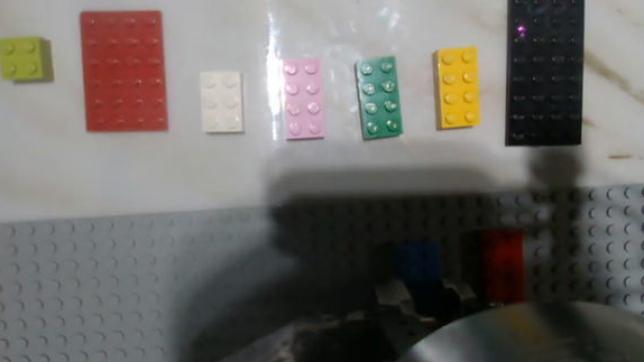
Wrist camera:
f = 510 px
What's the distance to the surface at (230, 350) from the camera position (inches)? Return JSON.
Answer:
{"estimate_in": 8.6}
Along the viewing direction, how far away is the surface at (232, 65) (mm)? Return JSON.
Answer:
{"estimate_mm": 211}
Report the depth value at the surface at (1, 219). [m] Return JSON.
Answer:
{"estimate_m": 0.211}
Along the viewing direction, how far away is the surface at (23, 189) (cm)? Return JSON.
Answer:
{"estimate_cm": 21.1}
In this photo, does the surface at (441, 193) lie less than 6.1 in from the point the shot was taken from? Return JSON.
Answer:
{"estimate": false}
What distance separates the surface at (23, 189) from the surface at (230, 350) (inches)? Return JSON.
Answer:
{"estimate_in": 4.3}
